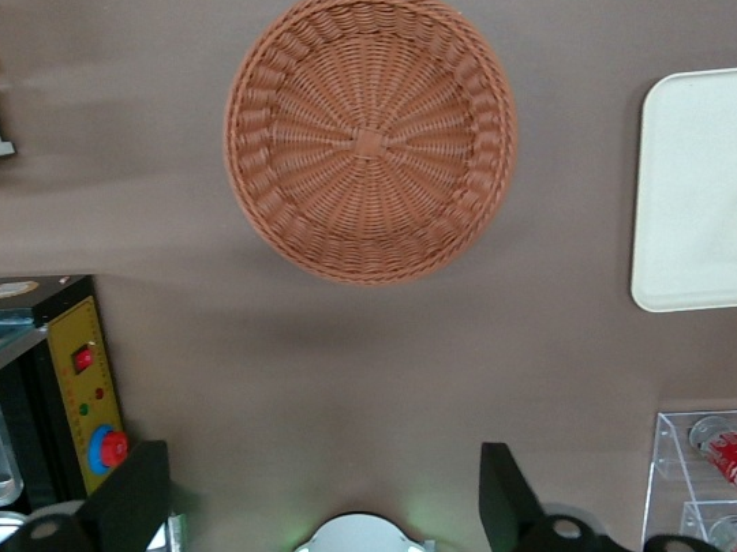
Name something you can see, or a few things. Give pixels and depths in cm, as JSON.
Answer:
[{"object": "bare wicker basket", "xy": [373, 131], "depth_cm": 56.5}, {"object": "brown table", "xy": [582, 382], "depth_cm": 66.2}, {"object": "tray", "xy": [706, 194], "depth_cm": 58.6}]

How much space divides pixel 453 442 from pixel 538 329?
7.42 inches

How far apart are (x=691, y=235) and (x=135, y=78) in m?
0.642

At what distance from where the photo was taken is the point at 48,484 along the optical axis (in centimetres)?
60.5

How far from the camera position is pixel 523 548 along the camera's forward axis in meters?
0.098

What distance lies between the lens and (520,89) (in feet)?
1.840

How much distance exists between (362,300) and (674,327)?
37.9 cm

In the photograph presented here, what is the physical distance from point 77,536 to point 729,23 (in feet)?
2.227

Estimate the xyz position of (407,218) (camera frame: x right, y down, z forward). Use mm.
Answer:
(43, -64, 591)

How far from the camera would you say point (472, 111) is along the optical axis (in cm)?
54.8

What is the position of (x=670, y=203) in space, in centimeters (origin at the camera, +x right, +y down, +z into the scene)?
(33.8, -8.1, 59.0)

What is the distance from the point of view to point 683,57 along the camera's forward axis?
0.547 m

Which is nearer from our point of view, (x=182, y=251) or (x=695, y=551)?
(x=695, y=551)

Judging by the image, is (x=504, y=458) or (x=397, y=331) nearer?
(x=504, y=458)

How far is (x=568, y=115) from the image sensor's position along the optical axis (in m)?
0.567

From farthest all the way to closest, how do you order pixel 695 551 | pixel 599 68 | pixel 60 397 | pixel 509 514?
pixel 60 397, pixel 599 68, pixel 509 514, pixel 695 551

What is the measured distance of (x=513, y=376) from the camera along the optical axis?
663 millimetres

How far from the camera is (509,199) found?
23.48 inches
